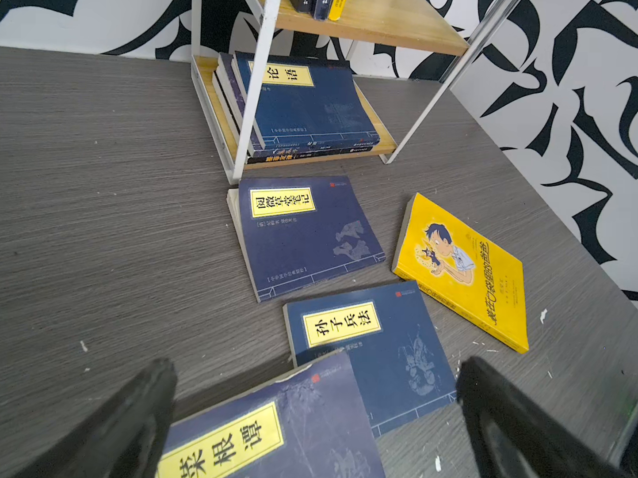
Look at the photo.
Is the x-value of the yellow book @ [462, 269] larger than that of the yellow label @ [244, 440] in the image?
Yes.

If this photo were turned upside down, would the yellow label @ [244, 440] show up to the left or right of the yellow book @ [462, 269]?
Right.

